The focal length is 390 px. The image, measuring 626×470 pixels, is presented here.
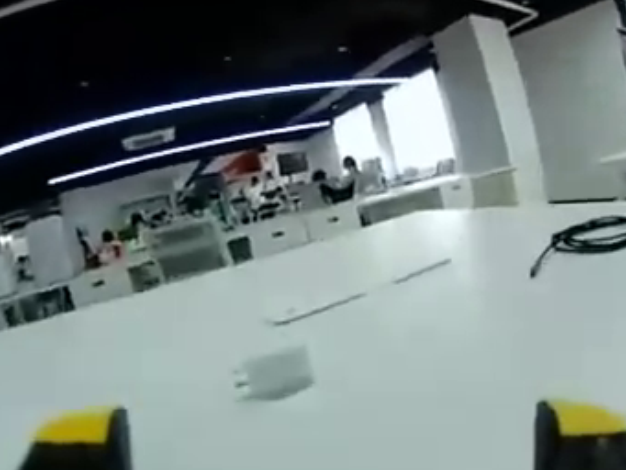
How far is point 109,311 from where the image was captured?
819mm

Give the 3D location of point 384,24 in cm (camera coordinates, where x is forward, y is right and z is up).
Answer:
(428.4, 88.4, 265.3)

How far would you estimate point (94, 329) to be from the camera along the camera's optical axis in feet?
2.167

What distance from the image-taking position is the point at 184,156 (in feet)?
19.087

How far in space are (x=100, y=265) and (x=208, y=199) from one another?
327.4 cm

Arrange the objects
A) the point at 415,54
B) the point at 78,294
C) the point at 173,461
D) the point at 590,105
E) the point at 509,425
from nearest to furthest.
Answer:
1. the point at 509,425
2. the point at 173,461
3. the point at 78,294
4. the point at 590,105
5. the point at 415,54

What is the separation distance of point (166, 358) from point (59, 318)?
0.642 meters

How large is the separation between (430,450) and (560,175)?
19.099 ft

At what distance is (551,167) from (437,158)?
178.4cm

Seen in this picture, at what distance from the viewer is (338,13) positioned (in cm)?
382.7

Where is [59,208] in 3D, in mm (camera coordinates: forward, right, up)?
(5135, -4017, 414)

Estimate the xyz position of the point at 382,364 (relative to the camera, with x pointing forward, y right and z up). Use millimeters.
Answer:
(316, 60, -112)

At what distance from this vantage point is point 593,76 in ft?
12.637

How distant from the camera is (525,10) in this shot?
13.201ft

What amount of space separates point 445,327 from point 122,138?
602.0 cm

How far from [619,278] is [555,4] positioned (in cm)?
568.0

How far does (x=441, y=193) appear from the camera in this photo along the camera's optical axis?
3.327m

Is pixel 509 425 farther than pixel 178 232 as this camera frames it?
No

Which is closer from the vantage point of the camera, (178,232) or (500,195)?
(178,232)

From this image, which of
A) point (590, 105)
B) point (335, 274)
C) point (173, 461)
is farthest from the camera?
point (590, 105)

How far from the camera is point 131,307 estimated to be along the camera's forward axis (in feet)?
2.666

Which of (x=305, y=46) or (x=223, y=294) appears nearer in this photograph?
(x=223, y=294)

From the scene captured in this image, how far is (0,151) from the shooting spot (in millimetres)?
3947
